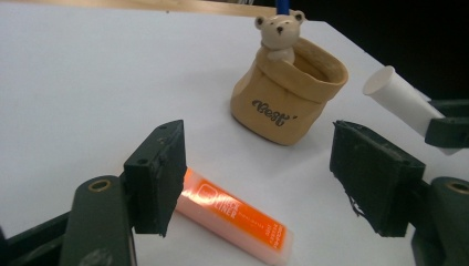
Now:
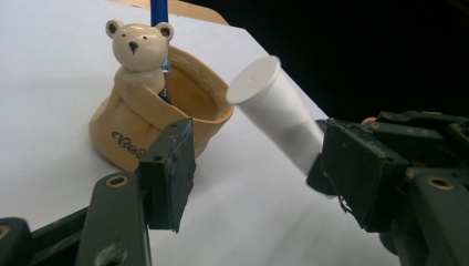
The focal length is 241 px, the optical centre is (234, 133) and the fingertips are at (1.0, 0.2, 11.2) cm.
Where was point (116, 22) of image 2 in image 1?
[262, 17]
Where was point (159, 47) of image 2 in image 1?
[295, 29]
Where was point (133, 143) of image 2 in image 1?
[270, 107]
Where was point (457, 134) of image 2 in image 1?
out of view
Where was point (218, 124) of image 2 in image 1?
[337, 86]
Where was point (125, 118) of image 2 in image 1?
[265, 87]
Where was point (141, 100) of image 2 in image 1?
[279, 71]
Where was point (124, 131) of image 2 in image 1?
[263, 98]
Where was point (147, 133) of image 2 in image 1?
[284, 97]
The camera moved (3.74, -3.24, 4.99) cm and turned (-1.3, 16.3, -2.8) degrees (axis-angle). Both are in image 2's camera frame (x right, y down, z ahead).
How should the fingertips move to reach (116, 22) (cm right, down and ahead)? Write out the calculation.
Match in image 1: (262, 17)
Lens distortion: small
Without the rotation = (262, 17) rotated by (1.3, -16.3, 2.8) degrees = (199, 9)
Disparity in x = 199 − 116 = 83 px
Pixels from centre = 199 − 234 = -35 px
Depth = (focal length × move right − pixels from centre × move ahead) ÷ disparity = (241 × 3.74 − (-35) × 4.99) ÷ 83 = (901.34 − (-174.65)) ÷ 83 = 1075.99 ÷ 83 = 13.0 cm
Right of the camera = (x − centre x) × depth ÷ focal length = (116 − 234) × 13.0 ÷ 241 = -6.4 cm
Down from the camera = (y − centre y) × depth ÷ focal length = (22 − 133) × 13.0 ÷ 241 = -6.0 cm
From the fingertips = (right, down, depth) − fingertips = (-6.4, -6.0, 13.0) − (1.0, 0.2, 11.2) = (-7.4, -6.2, 1.8) cm
Would the fingertips close on that exact spot? no
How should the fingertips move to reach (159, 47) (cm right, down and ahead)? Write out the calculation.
Match in image 1: (295, 29)
Lens distortion: small
Without the rotation = (295, 29) rotated by (1.3, -16.3, 2.8) degrees = (230, 27)
Disparity in x = 230 − 159 = 71 px
Pixels from centre = 230 − 234 = -4 px
Depth = (focal length × move right − pixels from centre × move ahead) ÷ disparity = (241 × 3.74 − (-4) × 4.99) ÷ 71 = (901.34 − (-19.96)) ÷ 71 = 921.3 ÷ 71 = 13.0 cm
Right of the camera = (x − centre x) × depth ÷ focal length = (159 − 234) × 13.0 ÷ 241 = -4.0 cm
Down from the camera = (y − centre y) × depth ÷ focal length = (47 − 133) × 13.0 ÷ 241 = -4.6 cm
From the fingertips = (right, down, depth) − fingertips = (-4.0, -4.6, 13.0) − (1.0, 0.2, 11.2) = (-5.0, -4.8, 1.8) cm
Would the fingertips close on that exact spot? no
